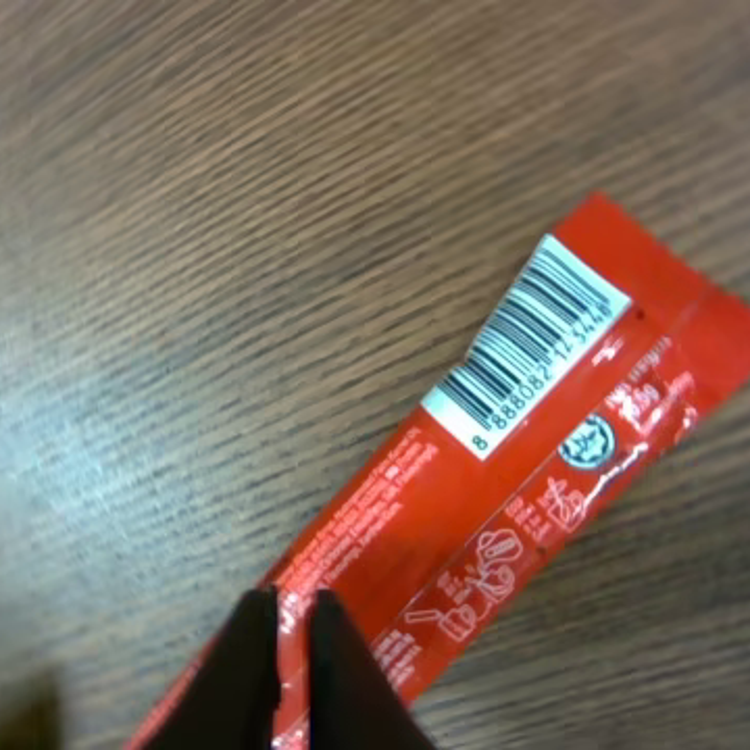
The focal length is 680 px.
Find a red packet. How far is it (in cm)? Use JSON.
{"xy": [619, 344], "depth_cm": 10.1}
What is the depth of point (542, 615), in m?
0.107
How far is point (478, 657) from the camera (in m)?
0.110
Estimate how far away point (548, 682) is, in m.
0.107
